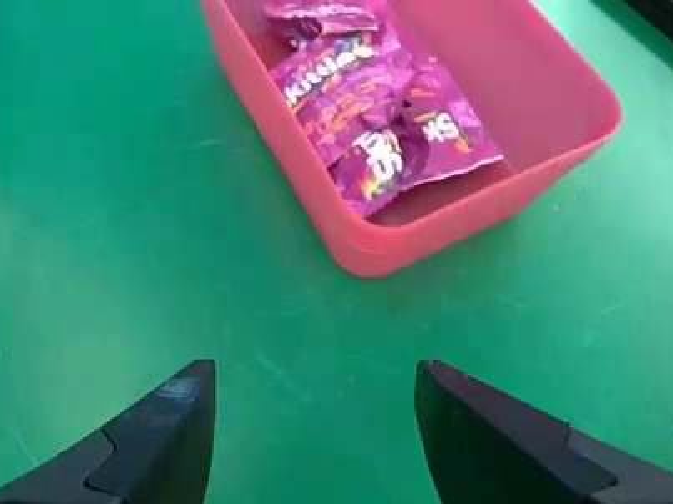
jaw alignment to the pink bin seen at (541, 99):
4.4 inches right, then 2.1 inches up
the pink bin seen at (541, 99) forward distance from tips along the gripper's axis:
6.6 inches
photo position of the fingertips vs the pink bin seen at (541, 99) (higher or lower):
lower
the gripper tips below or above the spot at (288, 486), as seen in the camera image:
above
